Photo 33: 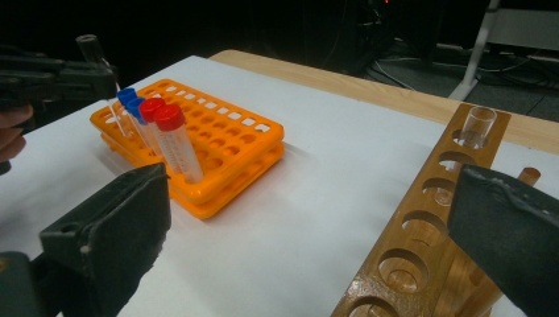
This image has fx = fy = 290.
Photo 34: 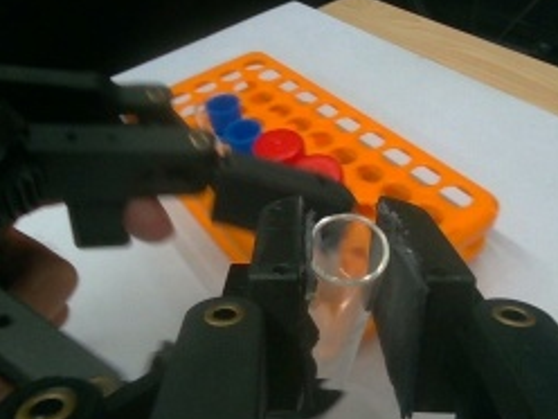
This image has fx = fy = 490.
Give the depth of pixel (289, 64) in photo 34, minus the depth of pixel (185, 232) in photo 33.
205 millimetres

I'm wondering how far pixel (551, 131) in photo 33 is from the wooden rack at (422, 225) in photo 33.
approximately 321 millimetres

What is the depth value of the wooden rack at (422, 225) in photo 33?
approximately 158 millimetres

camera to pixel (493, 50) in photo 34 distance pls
approximately 491 millimetres

